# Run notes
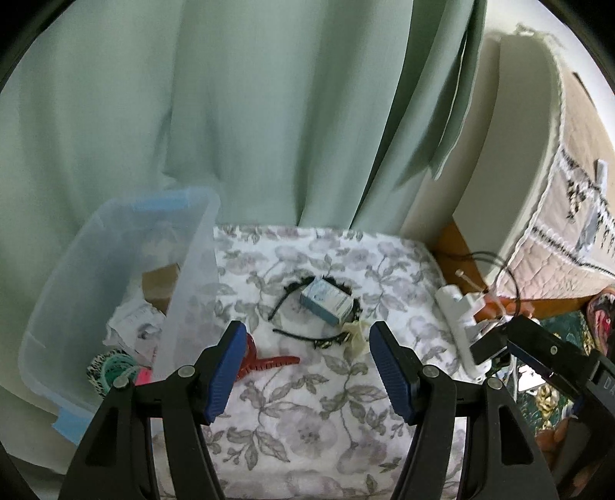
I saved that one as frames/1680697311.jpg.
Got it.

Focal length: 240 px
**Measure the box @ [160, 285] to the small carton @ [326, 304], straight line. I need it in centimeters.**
23.7

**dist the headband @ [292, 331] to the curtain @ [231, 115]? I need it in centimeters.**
33.2

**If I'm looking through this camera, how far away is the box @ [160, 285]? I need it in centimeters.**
27.2

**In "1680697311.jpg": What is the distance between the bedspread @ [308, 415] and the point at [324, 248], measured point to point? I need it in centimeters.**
31.0

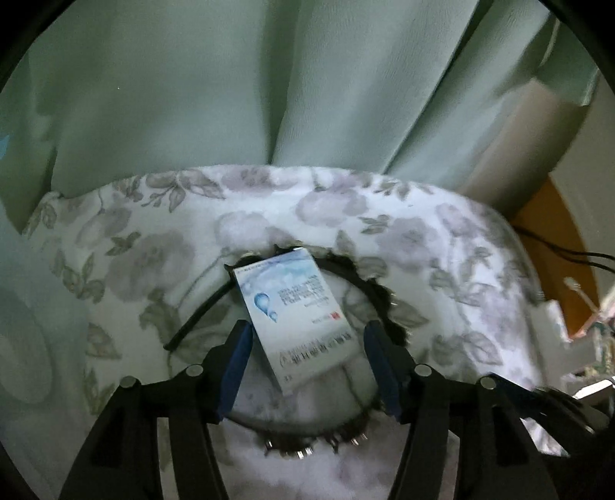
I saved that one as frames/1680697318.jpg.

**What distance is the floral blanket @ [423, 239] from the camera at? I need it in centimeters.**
19.4

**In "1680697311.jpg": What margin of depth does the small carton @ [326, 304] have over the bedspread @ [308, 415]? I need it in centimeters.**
9.3

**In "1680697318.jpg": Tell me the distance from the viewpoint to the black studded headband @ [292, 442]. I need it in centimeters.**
10.2

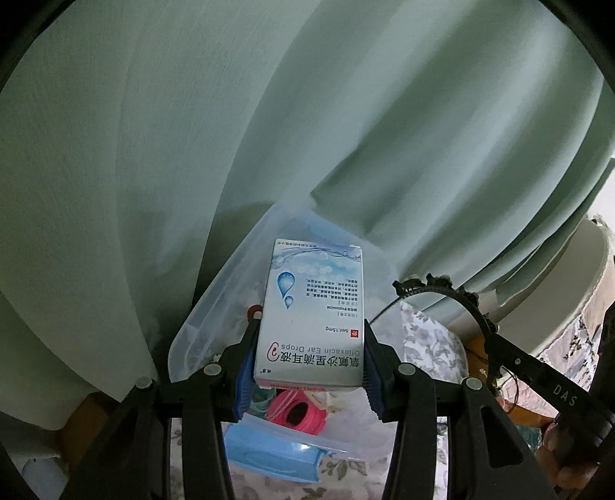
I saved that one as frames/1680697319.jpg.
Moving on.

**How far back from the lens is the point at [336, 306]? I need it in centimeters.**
10.7

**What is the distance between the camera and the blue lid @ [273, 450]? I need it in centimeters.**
14.4

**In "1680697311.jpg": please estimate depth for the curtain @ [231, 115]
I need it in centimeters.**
28.5

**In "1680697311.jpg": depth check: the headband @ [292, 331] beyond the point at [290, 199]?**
no

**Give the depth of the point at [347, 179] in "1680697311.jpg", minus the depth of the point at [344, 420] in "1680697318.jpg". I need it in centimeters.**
27.4

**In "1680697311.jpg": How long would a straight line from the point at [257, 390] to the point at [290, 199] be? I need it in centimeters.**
33.7

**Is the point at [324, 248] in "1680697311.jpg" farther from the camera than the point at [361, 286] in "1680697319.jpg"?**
yes

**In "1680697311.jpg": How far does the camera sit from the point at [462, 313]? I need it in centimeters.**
31.7

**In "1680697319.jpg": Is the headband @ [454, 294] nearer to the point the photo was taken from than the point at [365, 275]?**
yes

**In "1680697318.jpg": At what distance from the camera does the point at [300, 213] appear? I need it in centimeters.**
18.7

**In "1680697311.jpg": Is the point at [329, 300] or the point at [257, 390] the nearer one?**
point at [257, 390]

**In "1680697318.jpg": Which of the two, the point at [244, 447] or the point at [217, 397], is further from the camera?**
point at [244, 447]

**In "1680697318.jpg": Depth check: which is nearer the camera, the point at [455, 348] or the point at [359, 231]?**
point at [455, 348]

